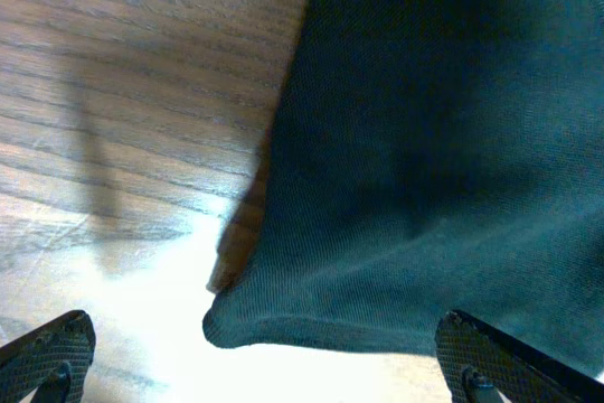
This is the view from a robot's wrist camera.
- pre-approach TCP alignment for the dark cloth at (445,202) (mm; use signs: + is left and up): -59, 20
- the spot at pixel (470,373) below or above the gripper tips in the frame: below
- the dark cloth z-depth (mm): 119
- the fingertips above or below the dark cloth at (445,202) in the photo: below
